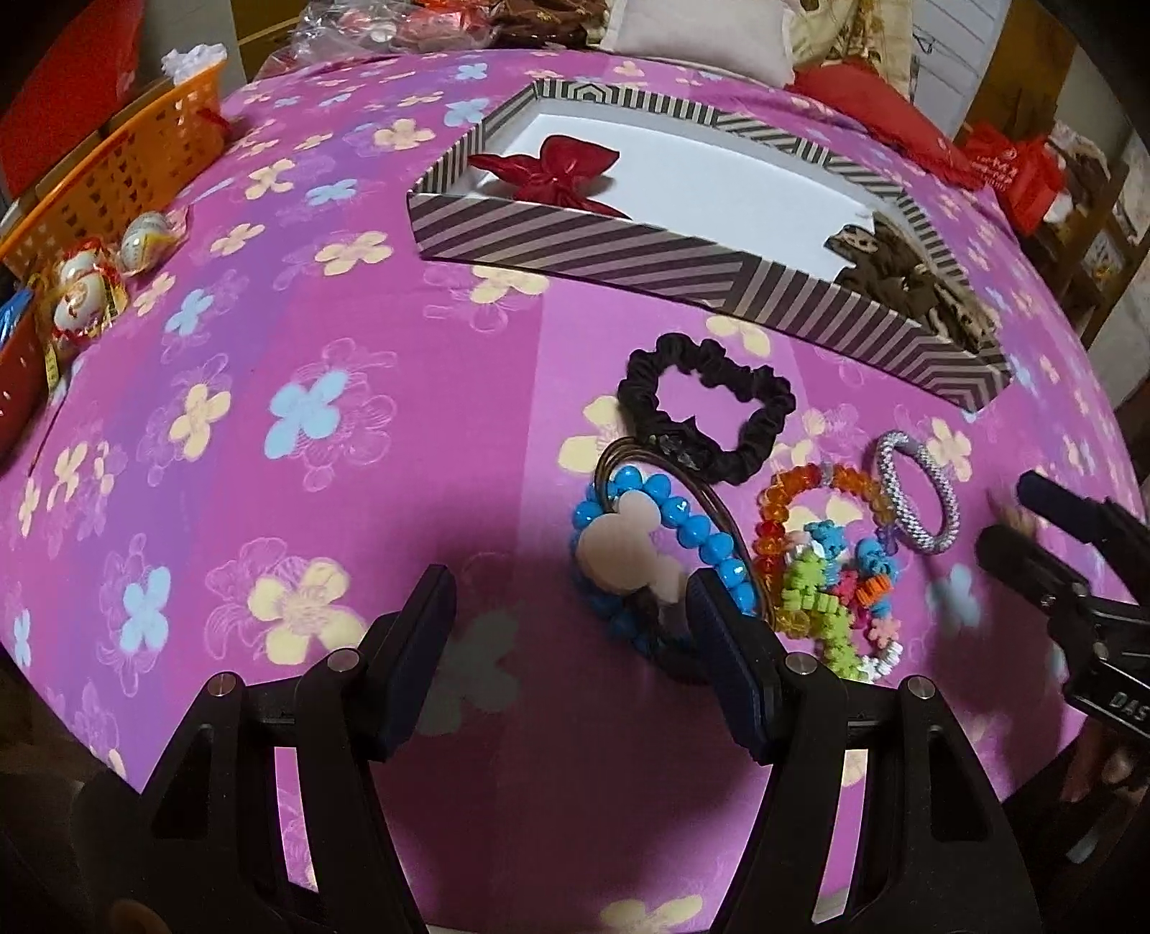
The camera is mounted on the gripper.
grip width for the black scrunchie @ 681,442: 6.0 centimeters
